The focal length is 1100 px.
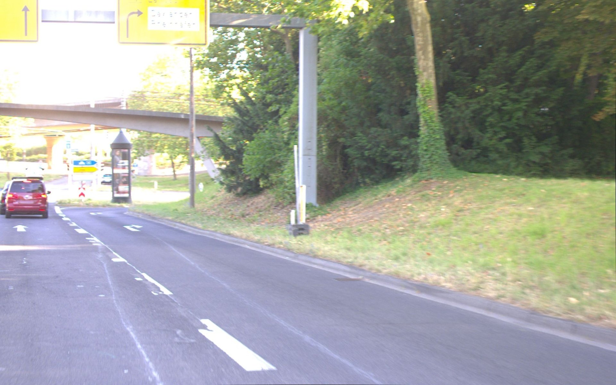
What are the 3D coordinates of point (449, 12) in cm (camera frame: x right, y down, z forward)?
(403, -492, 3102)

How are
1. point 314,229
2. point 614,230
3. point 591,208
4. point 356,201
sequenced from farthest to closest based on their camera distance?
point 356,201 → point 314,229 → point 591,208 → point 614,230

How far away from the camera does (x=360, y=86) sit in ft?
111

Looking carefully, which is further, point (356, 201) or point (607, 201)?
point (356, 201)

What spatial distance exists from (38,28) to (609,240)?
1774cm

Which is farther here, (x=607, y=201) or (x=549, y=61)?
(x=549, y=61)

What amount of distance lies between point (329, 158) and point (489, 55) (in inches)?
225

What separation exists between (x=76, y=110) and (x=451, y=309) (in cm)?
6045

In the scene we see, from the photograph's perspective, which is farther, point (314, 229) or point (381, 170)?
point (381, 170)

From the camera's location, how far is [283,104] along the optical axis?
137 ft

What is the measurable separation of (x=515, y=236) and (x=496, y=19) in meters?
13.8

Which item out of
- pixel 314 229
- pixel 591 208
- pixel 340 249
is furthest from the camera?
pixel 314 229

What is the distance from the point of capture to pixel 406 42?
32615 mm

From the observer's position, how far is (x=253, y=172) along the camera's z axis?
44.7 metres

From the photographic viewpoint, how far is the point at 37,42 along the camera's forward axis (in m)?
29.2

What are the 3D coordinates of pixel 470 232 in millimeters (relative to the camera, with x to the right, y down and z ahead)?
(3125, 835, 20896)

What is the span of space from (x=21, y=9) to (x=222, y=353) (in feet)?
70.2

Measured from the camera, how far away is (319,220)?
30.4 metres

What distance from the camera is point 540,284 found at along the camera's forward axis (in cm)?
1405

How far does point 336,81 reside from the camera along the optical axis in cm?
3455

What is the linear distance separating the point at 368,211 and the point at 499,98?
500 centimetres

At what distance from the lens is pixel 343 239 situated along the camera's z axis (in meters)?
23.9

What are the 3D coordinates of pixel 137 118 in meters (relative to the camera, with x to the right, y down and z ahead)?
(-10.88, -4.48, 70.98)
